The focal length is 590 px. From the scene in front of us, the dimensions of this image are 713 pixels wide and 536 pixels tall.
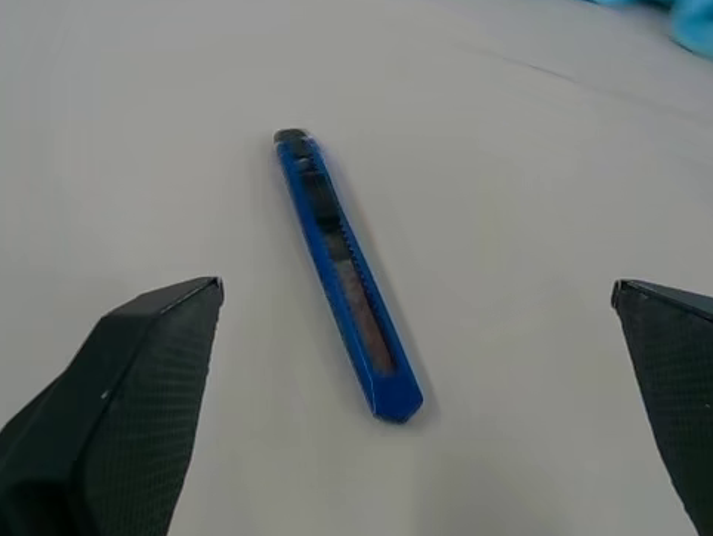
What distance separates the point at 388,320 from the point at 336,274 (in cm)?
2.4

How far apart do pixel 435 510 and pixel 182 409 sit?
7.7 cm

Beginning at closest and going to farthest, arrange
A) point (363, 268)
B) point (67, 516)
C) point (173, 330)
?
point (67, 516) → point (173, 330) → point (363, 268)

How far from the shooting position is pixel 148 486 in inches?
2.93

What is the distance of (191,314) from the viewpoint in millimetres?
88

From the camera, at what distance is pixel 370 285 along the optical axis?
18.1cm

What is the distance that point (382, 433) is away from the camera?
0.499 feet

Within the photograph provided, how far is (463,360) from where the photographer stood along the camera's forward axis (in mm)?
170

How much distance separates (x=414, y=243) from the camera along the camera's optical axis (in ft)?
0.667

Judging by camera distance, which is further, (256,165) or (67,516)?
(256,165)

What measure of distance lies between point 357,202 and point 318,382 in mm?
78

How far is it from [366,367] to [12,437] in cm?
10.6

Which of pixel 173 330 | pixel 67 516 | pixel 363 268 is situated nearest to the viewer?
pixel 67 516

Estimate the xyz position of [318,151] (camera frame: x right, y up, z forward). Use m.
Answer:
(-0.014, 0.044, 0.221)

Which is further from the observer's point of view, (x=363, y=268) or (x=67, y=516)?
(x=363, y=268)

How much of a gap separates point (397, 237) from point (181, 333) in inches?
4.99

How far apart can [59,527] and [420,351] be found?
0.399 ft

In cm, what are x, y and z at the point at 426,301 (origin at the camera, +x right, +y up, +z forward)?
(2.2, -1.1, 18.5)

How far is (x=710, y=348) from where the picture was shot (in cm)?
7.4

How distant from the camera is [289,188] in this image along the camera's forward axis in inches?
8.34

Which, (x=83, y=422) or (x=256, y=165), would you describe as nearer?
(x=83, y=422)

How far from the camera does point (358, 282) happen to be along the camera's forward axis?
7.15 inches

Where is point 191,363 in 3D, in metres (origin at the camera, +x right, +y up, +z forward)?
(-0.025, -0.015, 0.092)
